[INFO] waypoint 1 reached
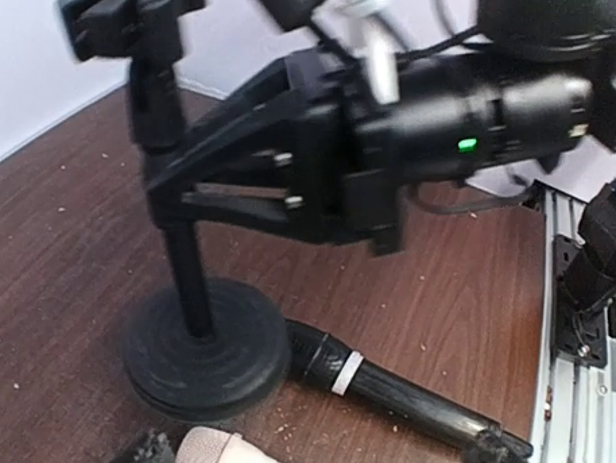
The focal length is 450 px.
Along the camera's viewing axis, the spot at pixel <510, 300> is 0.46 meters out.
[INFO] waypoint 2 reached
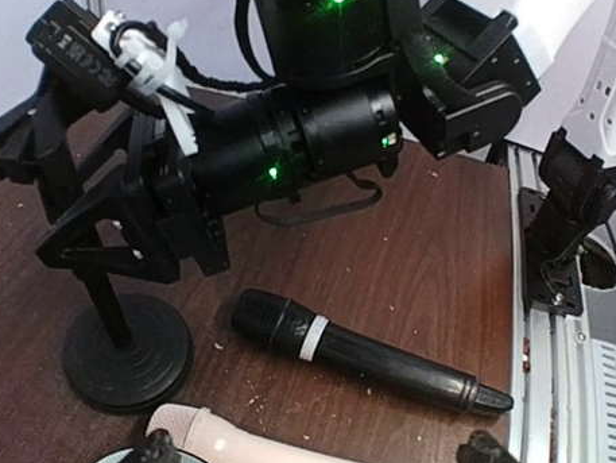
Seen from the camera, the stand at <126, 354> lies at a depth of 0.32 meters.
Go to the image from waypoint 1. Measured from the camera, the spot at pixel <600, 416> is 0.35 meters away.
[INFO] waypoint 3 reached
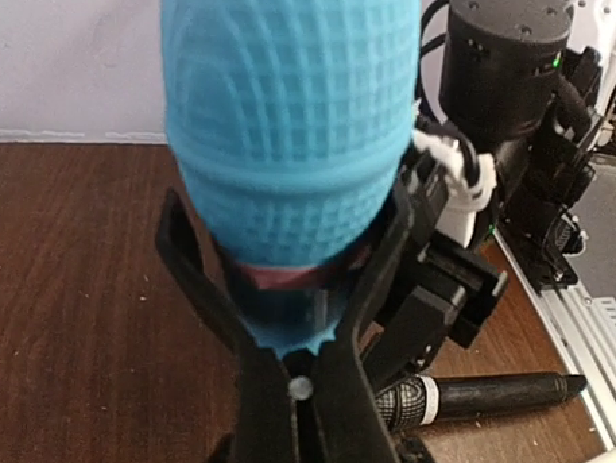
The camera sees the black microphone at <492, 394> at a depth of 0.31 meters.
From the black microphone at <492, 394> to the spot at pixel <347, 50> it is 0.32 meters.
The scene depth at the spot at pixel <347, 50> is 0.07 meters.
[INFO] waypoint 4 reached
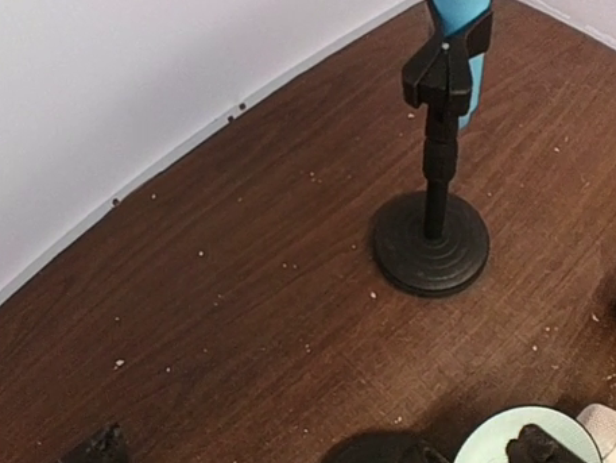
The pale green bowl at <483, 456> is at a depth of 0.28 meters.
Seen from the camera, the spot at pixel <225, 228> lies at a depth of 0.47 meters.
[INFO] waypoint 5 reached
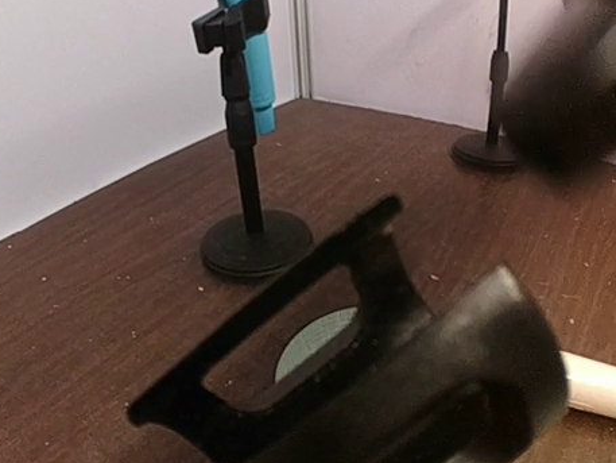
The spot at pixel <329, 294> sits 0.36 meters from the camera.
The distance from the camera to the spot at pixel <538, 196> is 0.50 meters.
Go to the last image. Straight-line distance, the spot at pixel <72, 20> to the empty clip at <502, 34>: 0.56 meters.
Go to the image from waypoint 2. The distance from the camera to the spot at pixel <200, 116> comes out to 0.21 meters.
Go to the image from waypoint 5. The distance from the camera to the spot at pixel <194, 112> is 0.73 meters.
